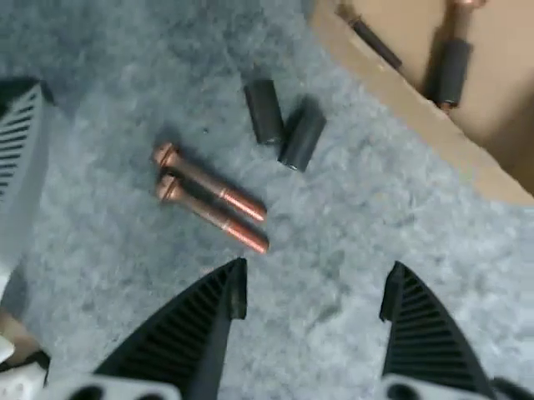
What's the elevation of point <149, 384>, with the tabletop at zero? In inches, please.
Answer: About 6.1 inches
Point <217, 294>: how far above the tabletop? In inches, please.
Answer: About 4.8 inches
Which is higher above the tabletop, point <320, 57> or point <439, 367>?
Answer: Point <439, 367>
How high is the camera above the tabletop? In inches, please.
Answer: About 8.8 inches
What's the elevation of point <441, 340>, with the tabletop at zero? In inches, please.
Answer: About 5.3 inches
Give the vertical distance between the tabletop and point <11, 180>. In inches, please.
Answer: About 3.5 inches
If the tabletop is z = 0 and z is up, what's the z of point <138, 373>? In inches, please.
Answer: About 6.0 inches
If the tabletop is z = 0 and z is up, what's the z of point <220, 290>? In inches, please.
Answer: About 4.7 inches
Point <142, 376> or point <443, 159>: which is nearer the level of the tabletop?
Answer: Point <443, 159>
